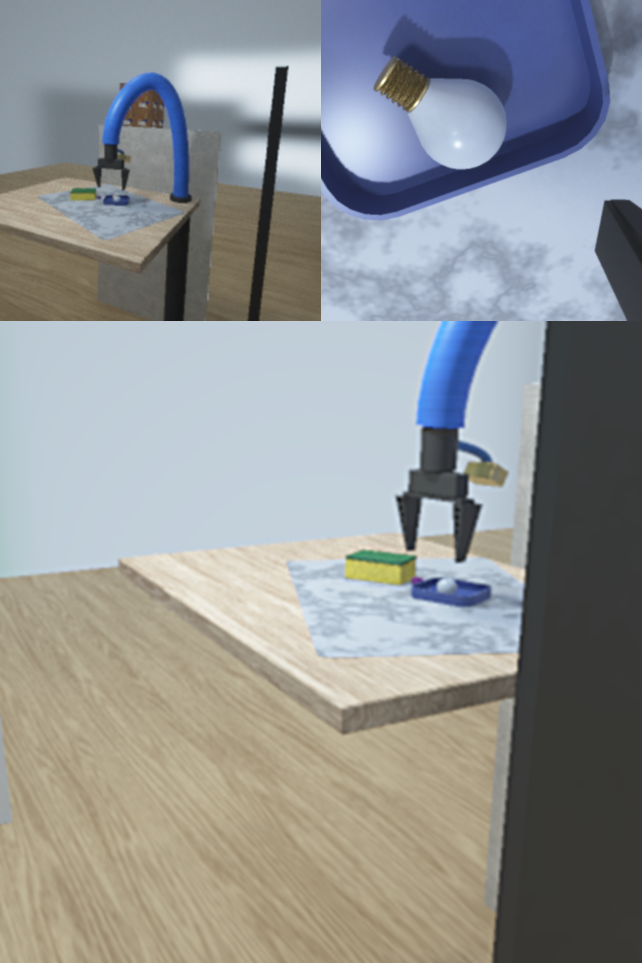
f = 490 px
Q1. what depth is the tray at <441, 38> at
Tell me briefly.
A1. About 14.7 cm.

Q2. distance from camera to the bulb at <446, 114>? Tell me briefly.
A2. Roughly 13.3 cm.

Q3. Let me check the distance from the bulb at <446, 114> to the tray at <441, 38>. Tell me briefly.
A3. roughly 2.8 cm

